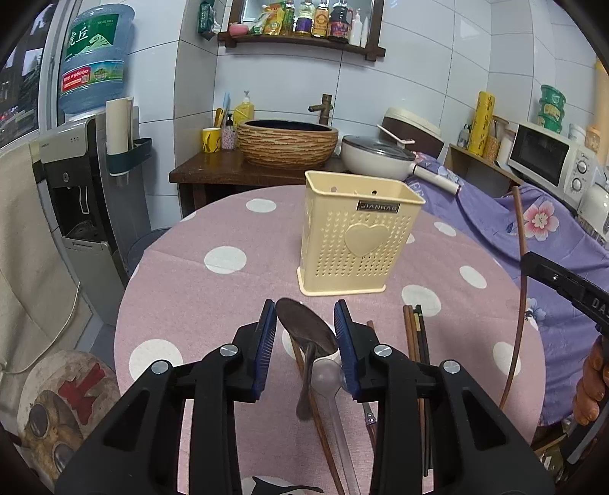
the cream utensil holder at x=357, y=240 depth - 272 millimetres
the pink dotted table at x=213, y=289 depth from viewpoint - 306 millimetres
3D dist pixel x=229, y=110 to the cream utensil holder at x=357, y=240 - 1026 millimetres
